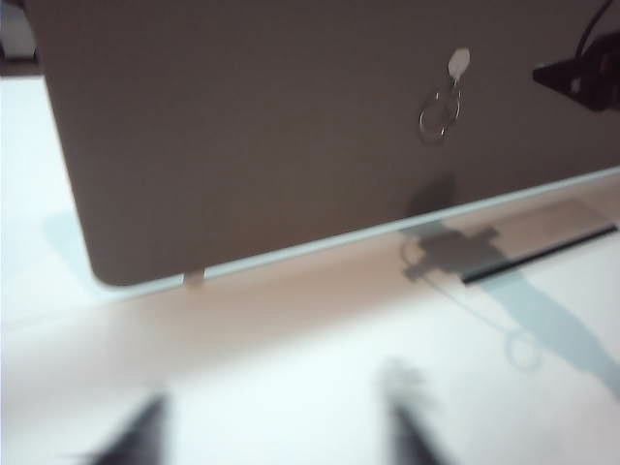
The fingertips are 289mm off the work surface.
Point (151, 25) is 288mm above the work surface.
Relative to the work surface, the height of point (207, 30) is 285mm.
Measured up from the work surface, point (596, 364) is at 0mm.
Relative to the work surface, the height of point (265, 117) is 209mm.
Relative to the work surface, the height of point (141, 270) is 51mm.
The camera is 377mm above the work surface.
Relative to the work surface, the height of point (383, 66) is 251mm.
